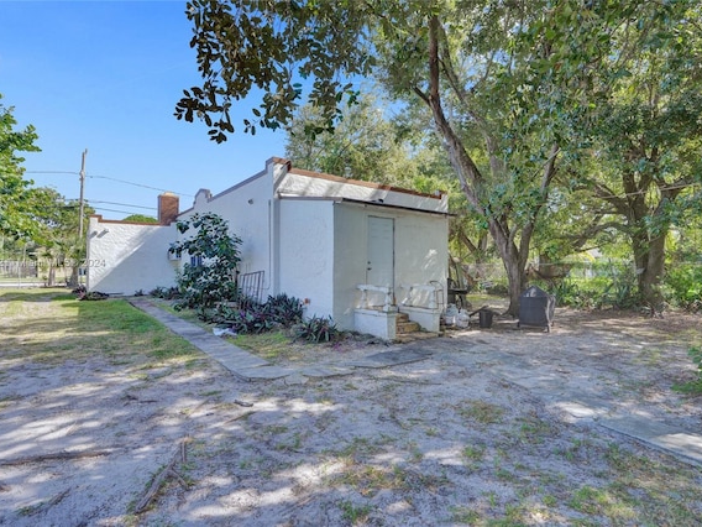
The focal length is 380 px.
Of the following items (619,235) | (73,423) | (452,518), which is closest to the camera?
(452,518)

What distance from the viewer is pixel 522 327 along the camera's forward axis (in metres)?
9.66

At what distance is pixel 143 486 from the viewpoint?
2593mm

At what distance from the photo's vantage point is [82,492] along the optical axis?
8.26 ft

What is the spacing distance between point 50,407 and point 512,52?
6.75m

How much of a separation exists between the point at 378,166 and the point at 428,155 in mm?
2943

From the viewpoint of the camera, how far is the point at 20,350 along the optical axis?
6.61 metres

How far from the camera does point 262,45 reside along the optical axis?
116 inches

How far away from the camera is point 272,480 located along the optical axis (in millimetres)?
2725

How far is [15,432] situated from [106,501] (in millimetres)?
1821

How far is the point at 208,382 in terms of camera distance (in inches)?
197

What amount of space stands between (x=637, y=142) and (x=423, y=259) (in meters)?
6.74

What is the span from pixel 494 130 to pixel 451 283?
655cm

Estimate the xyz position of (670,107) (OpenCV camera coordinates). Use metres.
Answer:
(7.53, -3.69, 9.04)

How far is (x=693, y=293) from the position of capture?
12250 millimetres

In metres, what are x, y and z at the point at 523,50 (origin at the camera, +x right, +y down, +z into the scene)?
(2.18, -2.70, 4.81)

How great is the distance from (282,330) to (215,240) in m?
4.31

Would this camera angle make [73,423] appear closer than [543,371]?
Yes

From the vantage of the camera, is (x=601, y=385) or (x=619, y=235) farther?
(x=619, y=235)

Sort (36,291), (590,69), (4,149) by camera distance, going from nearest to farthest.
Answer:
1. (590,69)
2. (4,149)
3. (36,291)

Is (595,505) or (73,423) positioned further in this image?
(73,423)

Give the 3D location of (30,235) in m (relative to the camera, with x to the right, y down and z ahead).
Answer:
(-4.90, -0.42, 5.61)

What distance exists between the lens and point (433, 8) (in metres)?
4.05
